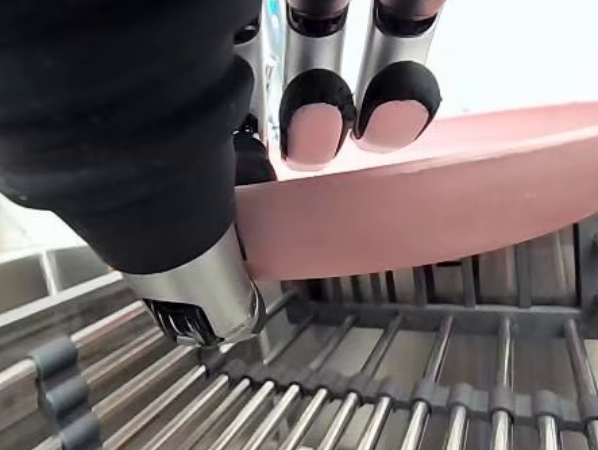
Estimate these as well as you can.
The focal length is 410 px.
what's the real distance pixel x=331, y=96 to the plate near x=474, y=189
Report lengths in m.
0.054 metres
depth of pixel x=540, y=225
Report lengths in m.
0.098 metres
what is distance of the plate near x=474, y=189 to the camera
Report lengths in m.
0.084 metres
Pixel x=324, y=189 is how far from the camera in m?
0.082 metres
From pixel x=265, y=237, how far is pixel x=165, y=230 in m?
0.024 metres
